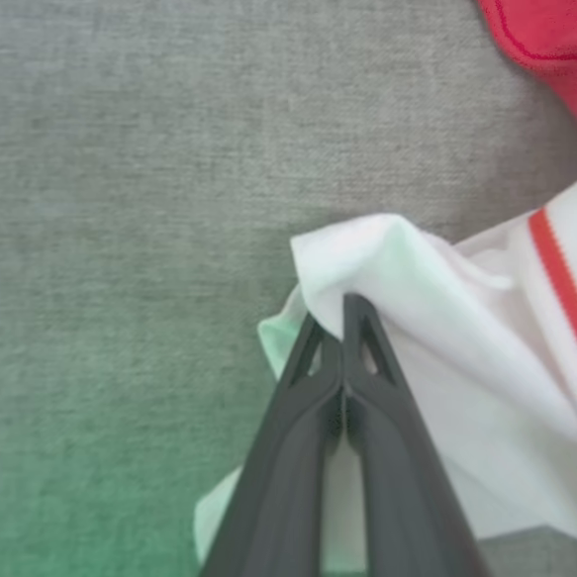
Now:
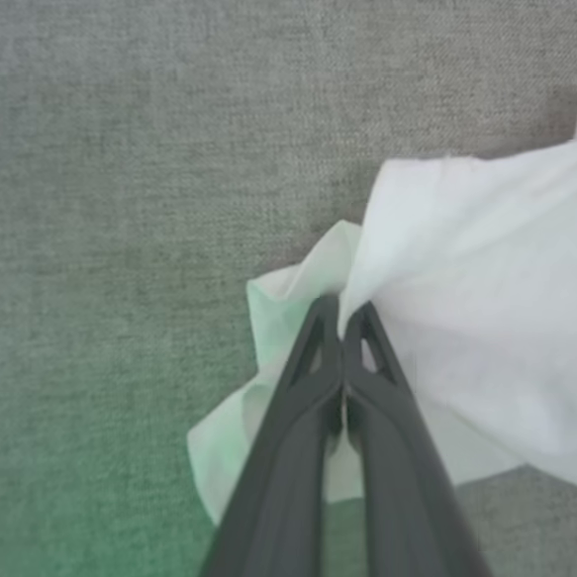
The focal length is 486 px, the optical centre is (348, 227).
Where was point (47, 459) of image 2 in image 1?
[139, 497]
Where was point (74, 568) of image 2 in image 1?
out of view
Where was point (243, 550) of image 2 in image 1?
on the gripper
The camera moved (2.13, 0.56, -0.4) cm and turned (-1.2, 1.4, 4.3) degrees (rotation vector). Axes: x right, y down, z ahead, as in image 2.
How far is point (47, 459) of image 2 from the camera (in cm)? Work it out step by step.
In image 1: (139, 497)
Lens distortion: too large to triangulate
Depth by eye ≈ 9.0 cm
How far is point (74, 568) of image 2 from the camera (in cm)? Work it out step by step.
In image 1: out of view, so can't triangulate
Depth by eye ≈ 8.9 cm
